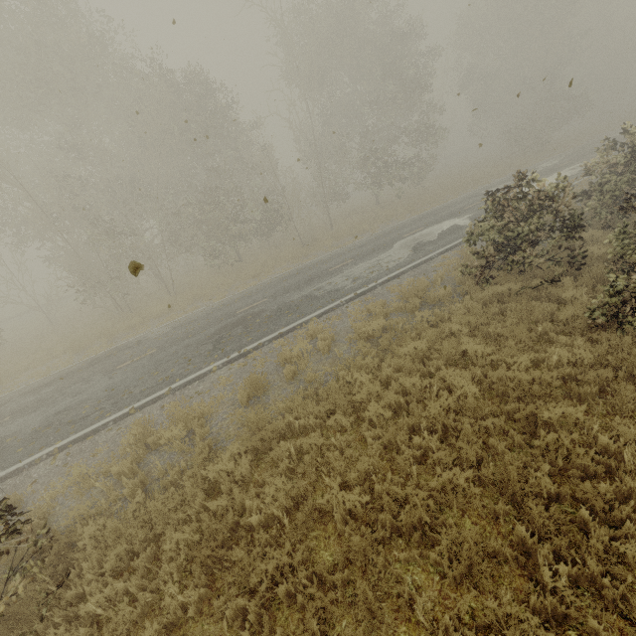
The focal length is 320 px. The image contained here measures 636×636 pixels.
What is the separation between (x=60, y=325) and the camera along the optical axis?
23.2 m

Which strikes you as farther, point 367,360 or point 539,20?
point 539,20

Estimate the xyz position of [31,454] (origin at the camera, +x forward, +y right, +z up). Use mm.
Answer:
(8547, -7706, -3672)

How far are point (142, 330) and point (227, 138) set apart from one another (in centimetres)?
1497

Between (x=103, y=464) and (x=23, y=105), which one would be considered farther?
(x=23, y=105)

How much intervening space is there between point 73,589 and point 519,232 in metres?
11.8

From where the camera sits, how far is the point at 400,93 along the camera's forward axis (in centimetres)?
2330

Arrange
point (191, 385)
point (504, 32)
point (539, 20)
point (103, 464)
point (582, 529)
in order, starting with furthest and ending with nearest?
point (504, 32) > point (539, 20) > point (191, 385) > point (103, 464) > point (582, 529)

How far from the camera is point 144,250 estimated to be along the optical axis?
20672 millimetres

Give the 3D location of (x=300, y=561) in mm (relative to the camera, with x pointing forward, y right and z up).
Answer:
(4422, -242, -3392)

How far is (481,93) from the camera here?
31844 mm

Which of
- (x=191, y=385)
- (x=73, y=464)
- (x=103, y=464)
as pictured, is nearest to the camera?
(x=103, y=464)

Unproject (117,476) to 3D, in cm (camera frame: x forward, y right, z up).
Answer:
(687, -433, -342)

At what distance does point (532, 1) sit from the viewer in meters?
27.3

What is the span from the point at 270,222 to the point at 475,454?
71.0 feet

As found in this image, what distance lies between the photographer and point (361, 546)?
4172 mm

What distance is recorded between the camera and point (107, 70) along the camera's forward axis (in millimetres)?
17406

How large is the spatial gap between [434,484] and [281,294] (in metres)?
11.1

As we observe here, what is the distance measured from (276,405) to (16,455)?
751cm

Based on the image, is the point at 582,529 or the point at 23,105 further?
the point at 23,105

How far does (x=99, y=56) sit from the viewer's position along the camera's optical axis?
57.9ft

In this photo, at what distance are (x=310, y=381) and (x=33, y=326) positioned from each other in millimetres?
29894
